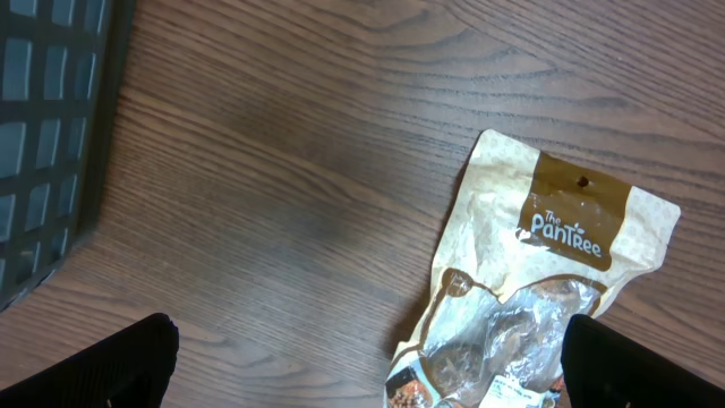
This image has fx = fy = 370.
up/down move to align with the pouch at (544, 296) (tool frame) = 98 mm down
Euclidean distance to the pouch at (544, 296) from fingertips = 207 mm
